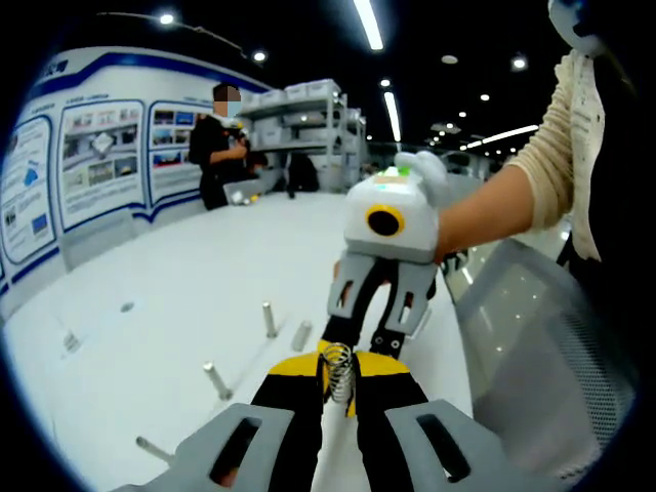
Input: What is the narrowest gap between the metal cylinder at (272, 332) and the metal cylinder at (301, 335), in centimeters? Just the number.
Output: 2.6
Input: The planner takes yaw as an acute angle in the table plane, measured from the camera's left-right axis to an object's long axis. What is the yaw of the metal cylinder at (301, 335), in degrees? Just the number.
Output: 74
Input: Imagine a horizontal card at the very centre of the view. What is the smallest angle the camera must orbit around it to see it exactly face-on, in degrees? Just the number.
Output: 69
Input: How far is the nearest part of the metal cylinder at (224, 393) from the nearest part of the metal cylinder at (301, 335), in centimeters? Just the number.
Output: 10.2
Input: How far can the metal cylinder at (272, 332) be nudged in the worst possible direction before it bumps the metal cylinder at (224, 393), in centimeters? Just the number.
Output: 10.4
